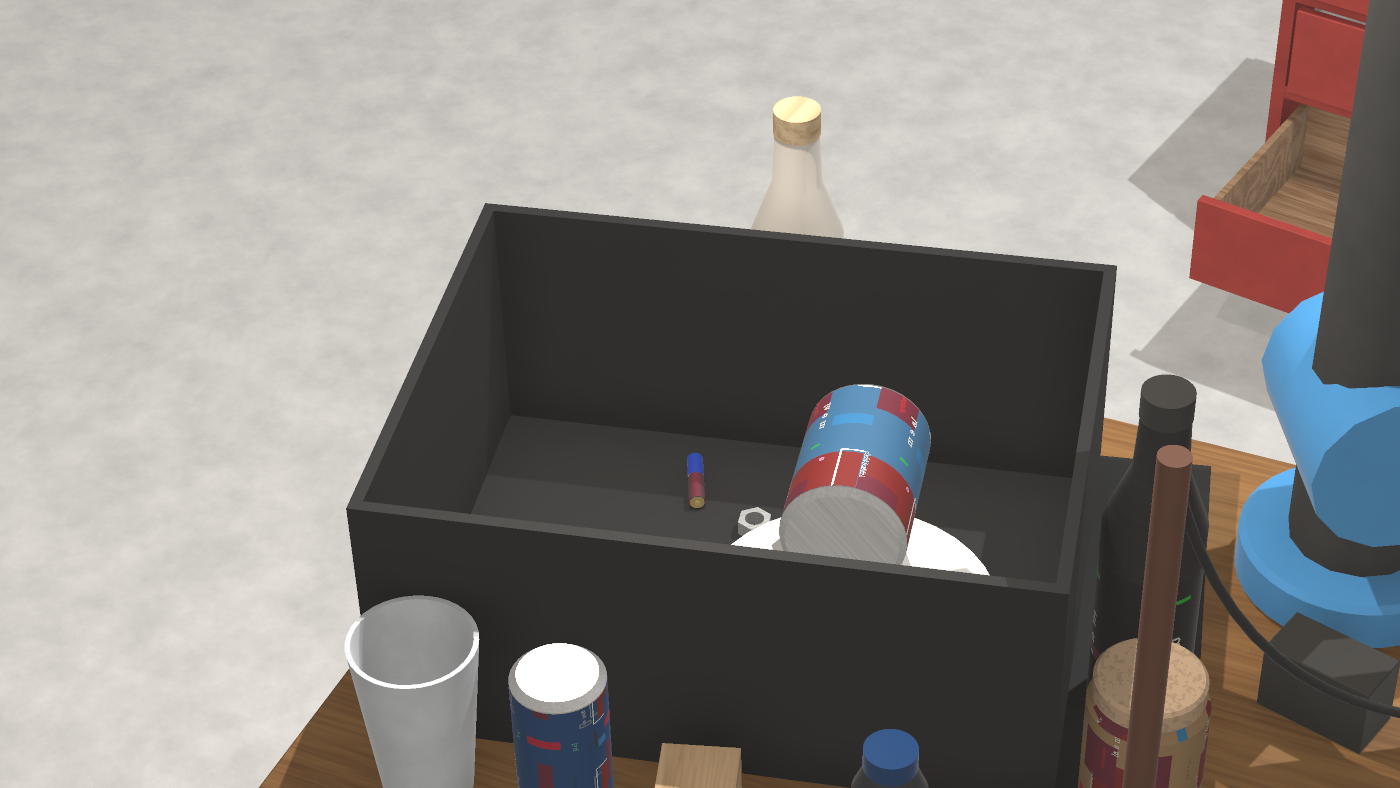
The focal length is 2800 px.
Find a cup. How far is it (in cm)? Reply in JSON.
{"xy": [423, 715], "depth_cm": 153.9}
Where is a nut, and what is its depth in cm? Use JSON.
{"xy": [751, 519], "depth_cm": 178.5}
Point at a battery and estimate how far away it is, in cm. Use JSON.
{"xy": [696, 480], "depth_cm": 180.6}
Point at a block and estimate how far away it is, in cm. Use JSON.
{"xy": [1334, 668], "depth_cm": 161.1}
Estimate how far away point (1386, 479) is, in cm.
161.8
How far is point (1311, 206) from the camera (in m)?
3.118
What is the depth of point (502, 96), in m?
3.590
